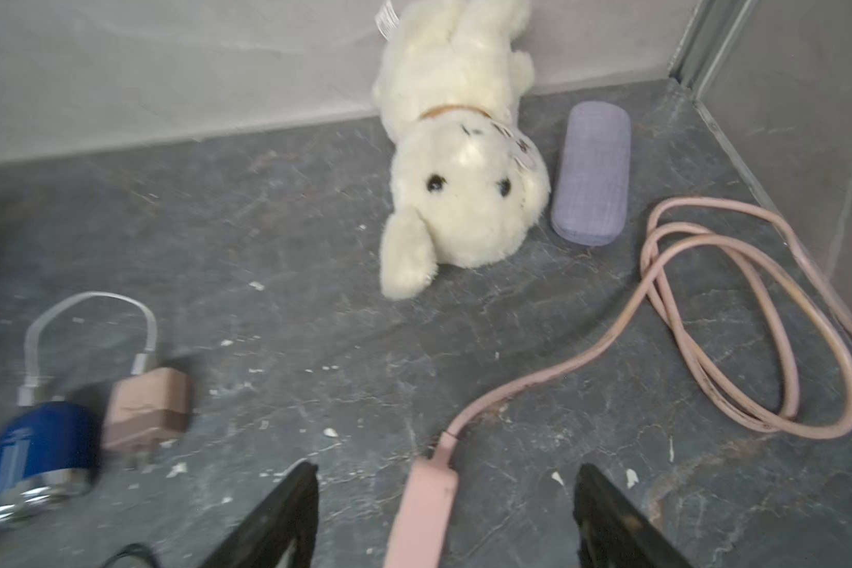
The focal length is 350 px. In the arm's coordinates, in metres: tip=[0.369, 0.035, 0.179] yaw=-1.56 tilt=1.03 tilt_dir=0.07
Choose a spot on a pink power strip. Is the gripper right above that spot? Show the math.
Pink power strip: at (423, 518)
Where the gripper would land: (475, 502)
Error right in the image ≈ -0.027 m
Error up in the image ≈ -0.009 m
Image right, in the arm's axes = (cos(yaw), sin(yaw)) = (cos(-1.56), sin(-1.56)) = (0.011, -1.000)
Image up, in the arm's axes = (-sin(yaw), cos(yaw)) = (1.000, 0.011)
Move = error right × image right + error up × image up = -0.027 × (0.011, -1.000) + (-0.009) × (1.000, 0.011) = (-0.009, 0.027) m
Target = tip + move = (0.369, 0.035) + (-0.009, 0.027) = (0.360, 0.062) m
Length of the move = √((-0.009)² + 0.027²) = 0.028 m
Lined up (within 0.02 m)? 0.028 ≥ 0.02, so no
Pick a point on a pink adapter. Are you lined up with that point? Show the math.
Pink adapter: at (147, 416)
Where the gripper would land: (475, 502)
Error right in the image ≈ -0.230 m
Error up in the image ≈ 0.045 m
Image right, in the arm's axes = (cos(yaw), sin(yaw)) = (cos(-1.56), sin(-1.56)) = (0.011, -1.000)
Image up, in the arm's axes = (-sin(yaw), cos(yaw)) = (1.000, 0.011)
Move = error right × image right + error up × image up = -0.230 × (0.011, -1.000) + 0.045 × (1.000, 0.011) = (0.042, 0.230) m
Target = tip + move = (0.369, 0.035) + (0.042, 0.230) = (0.411, 0.265) m
Length of the move = √(0.042² + 0.230²) = 0.234 m
Lined up (within 0.02 m)? 0.234 ≥ 0.02, so no
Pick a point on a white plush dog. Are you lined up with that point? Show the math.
White plush dog: at (456, 158)
Where the gripper would land: (475, 502)
Error right in the image ≈ -0.005 m
Error up in the image ≈ 0.196 m
Image right, in the arm's axes = (cos(yaw), sin(yaw)) = (cos(-1.56), sin(-1.56)) = (0.011, -1.000)
Image up, in the arm's axes = (-sin(yaw), cos(yaw)) = (1.000, 0.011)
Move = error right × image right + error up × image up = -0.005 × (0.011, -1.000) + 0.196 × (1.000, 0.011) = (0.196, 0.007) m
Target = tip + move = (0.369, 0.035) + (0.196, 0.007) = (0.565, 0.042) m
Length of the move = √(0.196² + 0.007²) = 0.196 m
Lined up (within 0.02 m)? 0.196 ≥ 0.02, so no
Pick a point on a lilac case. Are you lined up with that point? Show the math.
Lilac case: at (593, 175)
Where the gripper would land: (475, 502)
Error right in the image ≈ 0.113 m
Error up in the image ≈ 0.232 m
Image right, in the arm's axes = (cos(yaw), sin(yaw)) = (cos(-1.56), sin(-1.56)) = (0.011, -1.000)
Image up, in the arm's axes = (-sin(yaw), cos(yaw)) = (1.000, 0.011)
Move = error right × image right + error up × image up = 0.113 × (0.011, -1.000) + 0.232 × (1.000, 0.011) = (0.233, -0.110) m
Target = tip + move = (0.369, 0.035) + (0.233, -0.110) = (0.602, -0.075) m
Length of the move = √(0.233² + (-0.110)²) = 0.258 m
Lined up (within 0.02 m)? 0.258 ≥ 0.02, so no
